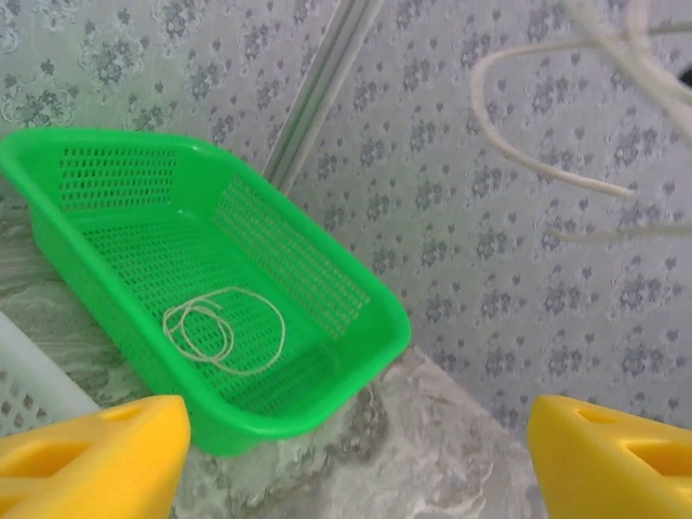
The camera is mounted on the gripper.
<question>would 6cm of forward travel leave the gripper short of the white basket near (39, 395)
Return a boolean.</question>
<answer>True</answer>
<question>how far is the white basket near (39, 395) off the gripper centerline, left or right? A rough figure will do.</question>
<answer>Estimate: 16cm left.</answer>
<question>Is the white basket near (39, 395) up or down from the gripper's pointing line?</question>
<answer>It's down in the gripper's frame.</answer>
